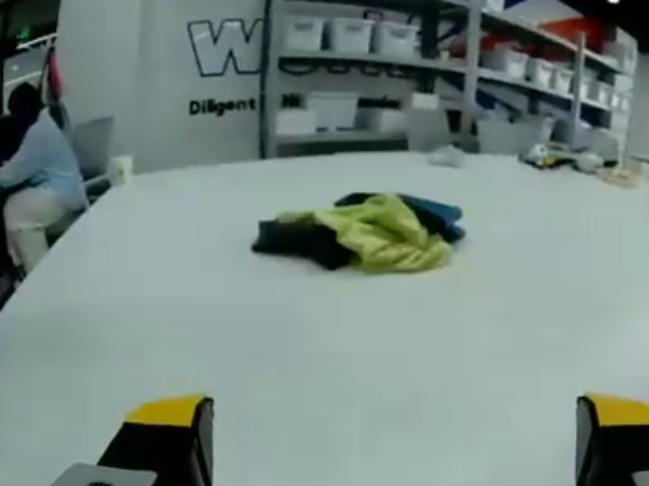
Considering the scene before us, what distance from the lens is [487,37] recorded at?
289.3 centimetres

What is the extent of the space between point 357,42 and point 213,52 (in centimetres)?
111.1

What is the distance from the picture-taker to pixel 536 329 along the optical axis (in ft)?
0.999

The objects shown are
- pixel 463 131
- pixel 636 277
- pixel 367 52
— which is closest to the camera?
pixel 636 277

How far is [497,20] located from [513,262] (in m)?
2.903

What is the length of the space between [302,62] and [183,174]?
1.985 metres

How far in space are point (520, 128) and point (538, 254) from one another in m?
1.375

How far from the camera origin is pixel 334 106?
238.2 centimetres

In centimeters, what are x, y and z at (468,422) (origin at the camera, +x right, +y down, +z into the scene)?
(9.9, 13.1, 21.6)

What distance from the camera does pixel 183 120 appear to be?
244.6 centimetres

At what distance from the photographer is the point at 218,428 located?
224mm

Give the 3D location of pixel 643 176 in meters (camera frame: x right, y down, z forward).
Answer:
(1.481, -0.327, 1.135)

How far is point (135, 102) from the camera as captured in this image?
218.8cm

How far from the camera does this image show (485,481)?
16.9cm

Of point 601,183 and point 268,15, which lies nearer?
point 601,183

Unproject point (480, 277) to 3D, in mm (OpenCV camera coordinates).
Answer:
(195, 45, 412)

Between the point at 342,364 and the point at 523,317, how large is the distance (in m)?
0.200

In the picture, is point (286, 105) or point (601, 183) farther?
point (286, 105)

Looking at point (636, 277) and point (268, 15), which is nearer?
point (636, 277)

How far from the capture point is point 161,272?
441 mm

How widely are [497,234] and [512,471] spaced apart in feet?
1.447

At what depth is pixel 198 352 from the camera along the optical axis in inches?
11.87

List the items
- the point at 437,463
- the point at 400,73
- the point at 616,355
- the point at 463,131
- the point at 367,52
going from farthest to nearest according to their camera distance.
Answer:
the point at 400,73 > the point at 463,131 > the point at 367,52 > the point at 616,355 > the point at 437,463
